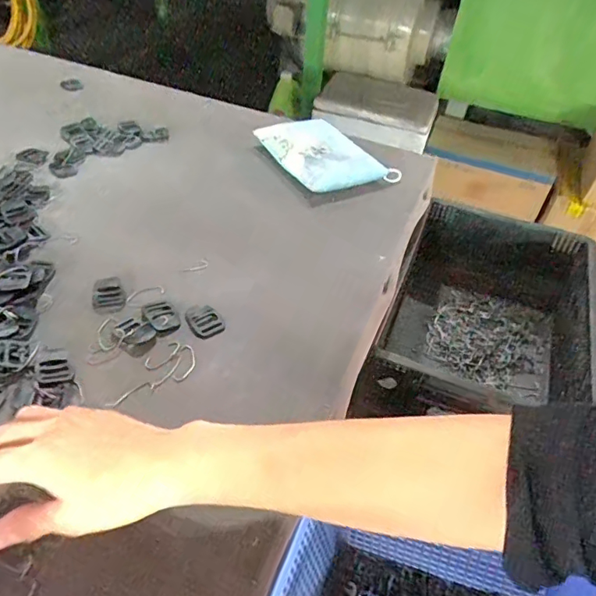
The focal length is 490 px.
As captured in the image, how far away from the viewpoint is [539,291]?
76.7 centimetres

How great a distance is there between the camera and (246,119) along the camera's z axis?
2.471 feet

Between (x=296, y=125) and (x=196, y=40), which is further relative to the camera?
(x=196, y=40)

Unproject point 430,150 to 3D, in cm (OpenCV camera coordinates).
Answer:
(47.8, -53.4, 178.8)

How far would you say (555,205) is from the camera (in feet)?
5.671

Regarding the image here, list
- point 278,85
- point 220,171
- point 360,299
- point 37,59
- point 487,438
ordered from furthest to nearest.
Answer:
point 278,85
point 37,59
point 220,171
point 360,299
point 487,438

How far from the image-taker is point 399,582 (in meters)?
0.449

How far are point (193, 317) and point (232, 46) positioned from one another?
2014 millimetres

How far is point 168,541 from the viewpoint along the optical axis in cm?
32.4

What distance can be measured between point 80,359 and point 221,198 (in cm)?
28.1

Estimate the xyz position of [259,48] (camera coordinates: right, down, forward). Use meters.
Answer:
(-0.156, -1.009, 2.003)

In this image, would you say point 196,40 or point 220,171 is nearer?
point 220,171

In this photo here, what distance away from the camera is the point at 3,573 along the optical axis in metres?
0.301

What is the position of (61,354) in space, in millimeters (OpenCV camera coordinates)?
(-201, 48, 419)

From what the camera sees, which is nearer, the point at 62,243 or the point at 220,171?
the point at 62,243

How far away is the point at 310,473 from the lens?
284 mm

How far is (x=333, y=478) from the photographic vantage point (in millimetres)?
283

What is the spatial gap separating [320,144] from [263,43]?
1.564 metres

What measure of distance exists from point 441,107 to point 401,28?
13.00 inches

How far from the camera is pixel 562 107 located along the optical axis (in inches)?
93.61

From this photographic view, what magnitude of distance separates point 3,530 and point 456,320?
622mm

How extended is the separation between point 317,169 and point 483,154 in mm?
1642

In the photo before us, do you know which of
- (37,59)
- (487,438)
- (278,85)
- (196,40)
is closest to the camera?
(487,438)
